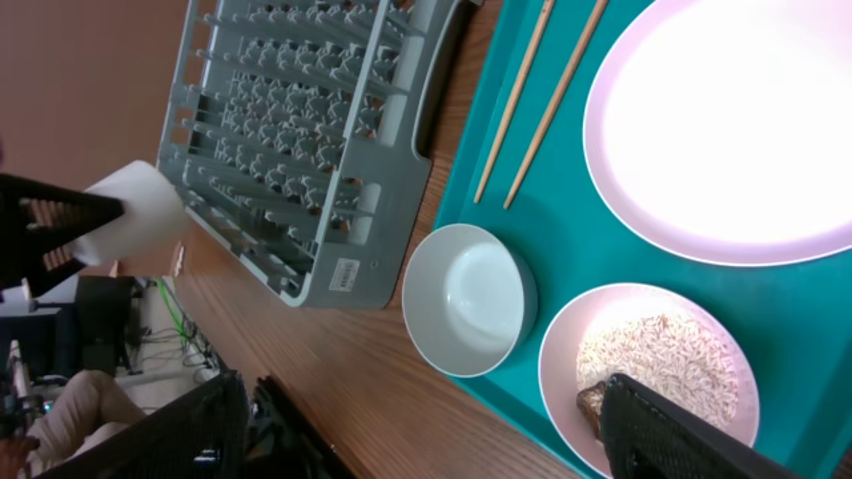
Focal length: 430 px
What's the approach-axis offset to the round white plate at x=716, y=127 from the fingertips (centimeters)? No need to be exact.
20 centimeters
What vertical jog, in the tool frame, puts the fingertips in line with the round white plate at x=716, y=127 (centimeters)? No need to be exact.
up: 2 centimeters
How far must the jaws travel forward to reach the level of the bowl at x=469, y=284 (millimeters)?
264 millimeters
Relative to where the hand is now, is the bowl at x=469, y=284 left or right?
right
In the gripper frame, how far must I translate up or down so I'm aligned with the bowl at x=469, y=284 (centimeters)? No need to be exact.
down: 13 centimeters
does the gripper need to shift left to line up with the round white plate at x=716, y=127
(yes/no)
no
